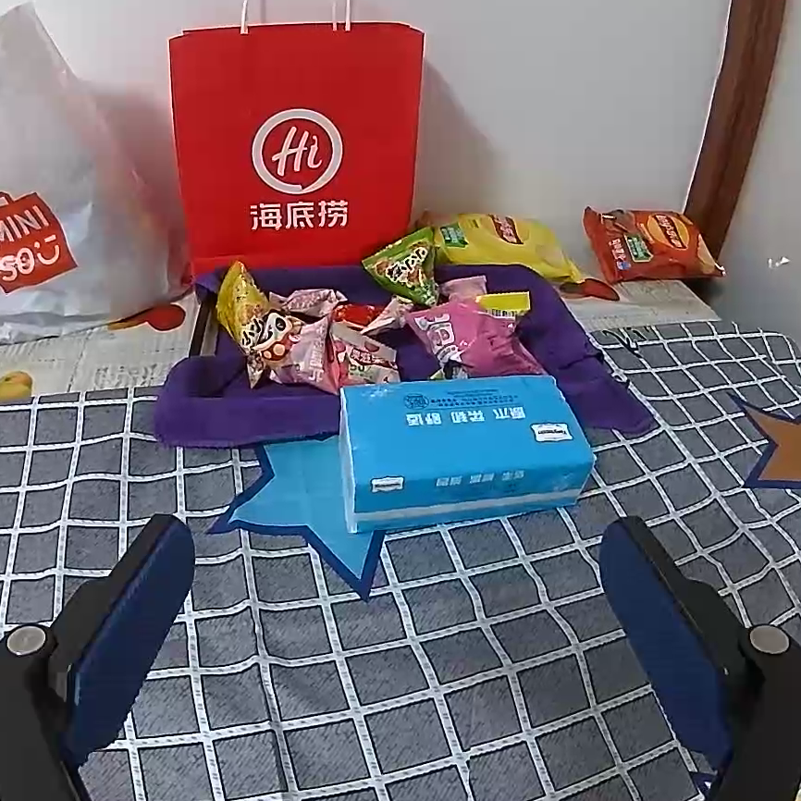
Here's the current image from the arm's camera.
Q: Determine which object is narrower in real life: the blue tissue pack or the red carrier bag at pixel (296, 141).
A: the blue tissue pack
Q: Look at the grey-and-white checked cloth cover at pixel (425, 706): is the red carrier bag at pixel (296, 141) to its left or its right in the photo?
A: left
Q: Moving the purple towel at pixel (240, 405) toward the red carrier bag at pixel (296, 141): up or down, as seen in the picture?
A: up
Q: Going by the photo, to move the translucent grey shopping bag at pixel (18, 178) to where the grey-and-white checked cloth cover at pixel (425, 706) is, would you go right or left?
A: right
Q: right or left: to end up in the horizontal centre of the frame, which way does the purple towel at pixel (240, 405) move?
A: right
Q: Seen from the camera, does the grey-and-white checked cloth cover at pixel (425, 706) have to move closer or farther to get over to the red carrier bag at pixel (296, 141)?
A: farther
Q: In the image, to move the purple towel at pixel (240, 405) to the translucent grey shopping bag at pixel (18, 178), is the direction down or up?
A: up
